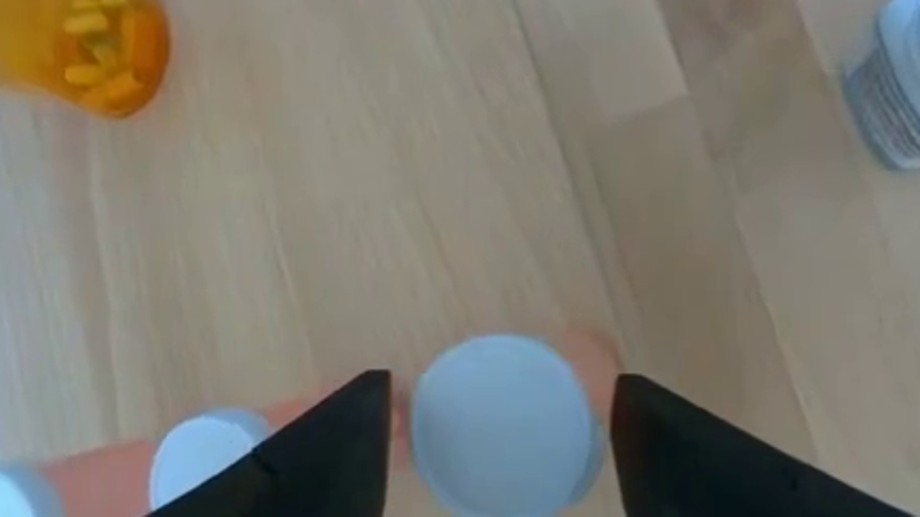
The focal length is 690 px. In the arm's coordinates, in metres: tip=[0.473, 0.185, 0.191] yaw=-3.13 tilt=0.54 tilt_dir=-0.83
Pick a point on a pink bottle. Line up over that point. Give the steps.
Pink bottle: at (501, 431)
Where the gripper would land: (506, 405)
Error right in the image ≈ 0.004 m
Error up in the image ≈ -0.001 m
Image right, in the arm's axes = (cos(yaw), sin(yaw)) = (cos(-3.13), sin(-3.13)) = (-1.000, -0.012)
Image up, in the arm's axes = (-sin(yaw), cos(yaw)) = (0.012, -1.000)
Move = error right × image right + error up × image up = 0.004 × (-1.000, -0.012) + (-0.001) × (0.012, -1.000) = (-0.004, 0.001) m
Target = tip + move = (0.473, 0.185) + (-0.004, 0.001) = (0.469, 0.186) m
Length of the move = √((-0.004)² + 0.001²) = 0.004 m
Lined up to begin with (within 0.02 m)? 0.004 < 0.02, so yes
